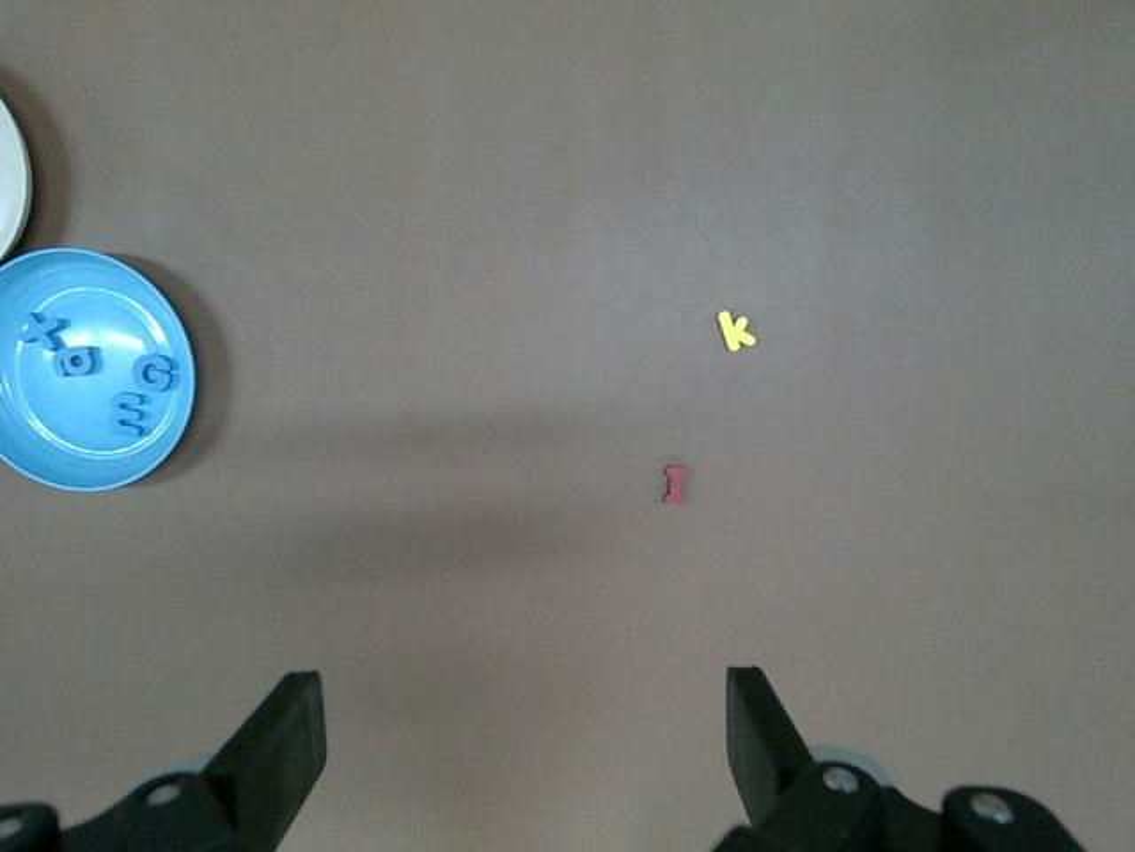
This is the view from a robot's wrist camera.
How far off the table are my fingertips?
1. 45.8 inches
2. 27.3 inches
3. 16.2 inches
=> 3. 16.2 inches
